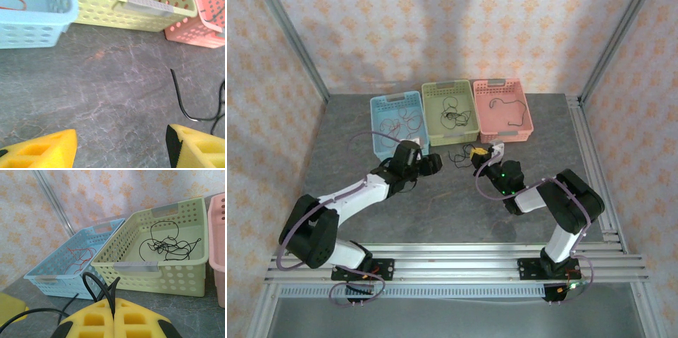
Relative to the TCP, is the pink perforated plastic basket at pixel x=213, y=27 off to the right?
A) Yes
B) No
A
